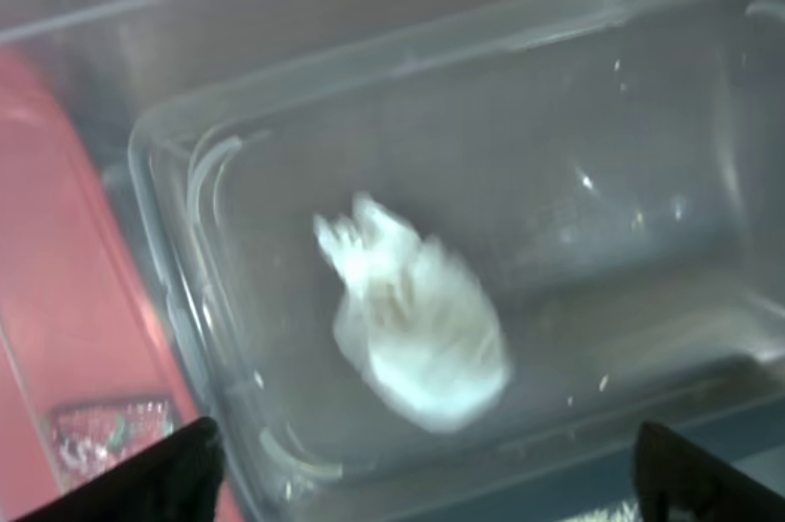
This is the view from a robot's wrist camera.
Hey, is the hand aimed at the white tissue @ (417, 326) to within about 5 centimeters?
Yes

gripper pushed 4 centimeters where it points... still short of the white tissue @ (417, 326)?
Yes

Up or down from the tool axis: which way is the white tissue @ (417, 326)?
Down

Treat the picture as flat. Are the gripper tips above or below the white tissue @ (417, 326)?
Below

